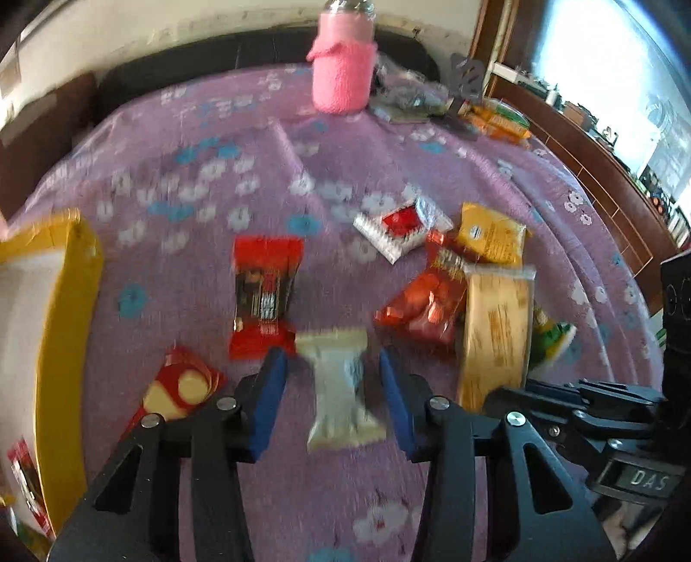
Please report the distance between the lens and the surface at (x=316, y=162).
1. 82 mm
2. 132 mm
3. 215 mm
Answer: 3
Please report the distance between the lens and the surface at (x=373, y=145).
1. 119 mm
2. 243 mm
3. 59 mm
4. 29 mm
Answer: 2
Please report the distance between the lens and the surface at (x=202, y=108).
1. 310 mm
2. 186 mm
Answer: 1
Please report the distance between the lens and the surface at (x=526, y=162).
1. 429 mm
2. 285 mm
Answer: 2
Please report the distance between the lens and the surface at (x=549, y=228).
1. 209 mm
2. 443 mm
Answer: 1
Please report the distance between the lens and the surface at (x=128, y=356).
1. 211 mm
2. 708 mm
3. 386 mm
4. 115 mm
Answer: 4
